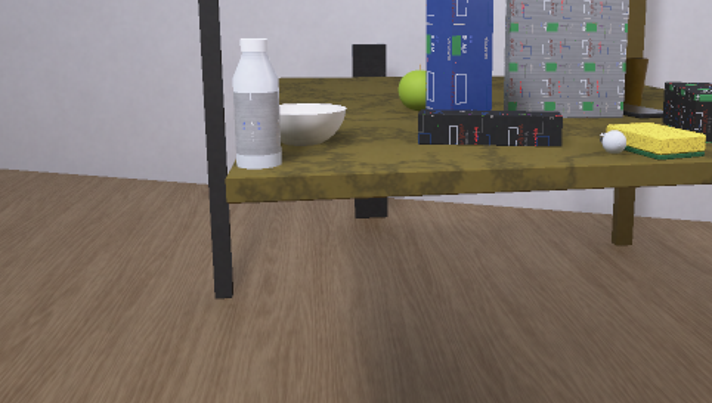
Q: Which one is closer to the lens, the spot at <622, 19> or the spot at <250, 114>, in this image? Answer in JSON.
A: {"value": "spot at <250, 114>"}
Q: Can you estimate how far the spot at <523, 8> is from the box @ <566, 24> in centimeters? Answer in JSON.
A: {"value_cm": 7.8}
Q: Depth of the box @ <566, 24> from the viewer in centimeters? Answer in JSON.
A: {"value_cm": 109.8}
